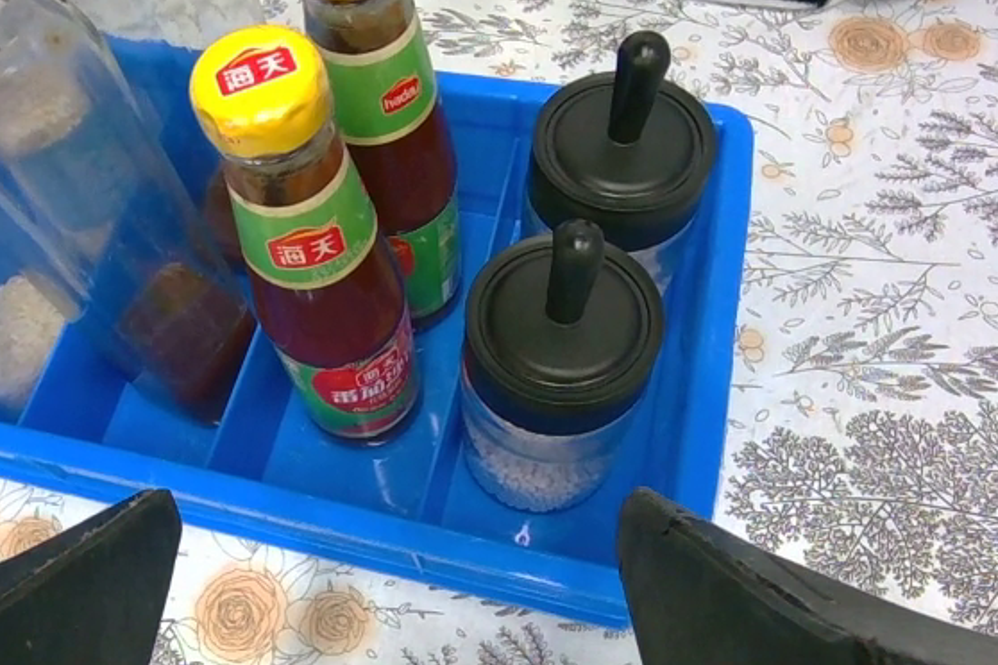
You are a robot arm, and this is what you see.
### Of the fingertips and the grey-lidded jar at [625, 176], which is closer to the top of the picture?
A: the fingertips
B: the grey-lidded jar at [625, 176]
B

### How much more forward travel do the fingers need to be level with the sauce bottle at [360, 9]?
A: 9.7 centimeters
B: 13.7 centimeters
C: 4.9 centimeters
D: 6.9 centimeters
B

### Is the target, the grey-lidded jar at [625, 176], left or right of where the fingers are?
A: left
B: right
B

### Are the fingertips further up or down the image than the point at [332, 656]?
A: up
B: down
A

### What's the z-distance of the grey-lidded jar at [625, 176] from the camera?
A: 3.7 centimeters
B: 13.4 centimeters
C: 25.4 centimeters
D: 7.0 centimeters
C

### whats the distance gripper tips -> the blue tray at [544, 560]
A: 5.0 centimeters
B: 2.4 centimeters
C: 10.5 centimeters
C

